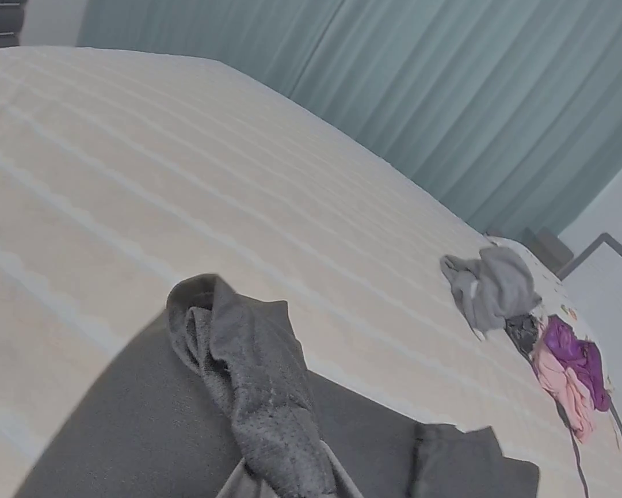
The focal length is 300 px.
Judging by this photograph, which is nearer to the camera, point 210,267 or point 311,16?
point 210,267

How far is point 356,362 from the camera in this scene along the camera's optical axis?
26.5cm

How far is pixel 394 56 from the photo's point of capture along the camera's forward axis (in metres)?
1.338

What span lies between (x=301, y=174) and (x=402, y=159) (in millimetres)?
1170

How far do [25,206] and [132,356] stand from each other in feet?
0.576

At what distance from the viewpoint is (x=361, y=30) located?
131.0 centimetres

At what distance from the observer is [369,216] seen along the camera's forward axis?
58.0 cm

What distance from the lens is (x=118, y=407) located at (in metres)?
0.119

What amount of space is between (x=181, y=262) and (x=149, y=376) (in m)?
0.120

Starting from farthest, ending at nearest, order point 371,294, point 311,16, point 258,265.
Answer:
1. point 311,16
2. point 371,294
3. point 258,265

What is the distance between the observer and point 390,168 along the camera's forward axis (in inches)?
47.53

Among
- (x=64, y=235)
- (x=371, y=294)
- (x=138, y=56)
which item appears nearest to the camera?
(x=64, y=235)

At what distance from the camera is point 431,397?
0.925ft

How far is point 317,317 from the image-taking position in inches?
11.16

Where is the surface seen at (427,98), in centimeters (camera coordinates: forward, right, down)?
(138.9, 57.9, -75.7)

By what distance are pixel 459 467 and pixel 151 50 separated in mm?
2195

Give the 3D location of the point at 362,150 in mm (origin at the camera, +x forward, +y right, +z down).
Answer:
(1163, 202, -389)

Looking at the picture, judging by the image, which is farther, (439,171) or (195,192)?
(439,171)

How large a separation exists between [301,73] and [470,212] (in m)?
1.169

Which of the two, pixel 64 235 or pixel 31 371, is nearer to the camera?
pixel 31 371

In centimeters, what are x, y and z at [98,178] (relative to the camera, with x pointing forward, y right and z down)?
(26.2, -21.4, -7.8)

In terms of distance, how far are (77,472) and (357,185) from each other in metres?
0.708

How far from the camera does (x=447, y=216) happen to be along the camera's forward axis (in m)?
1.145
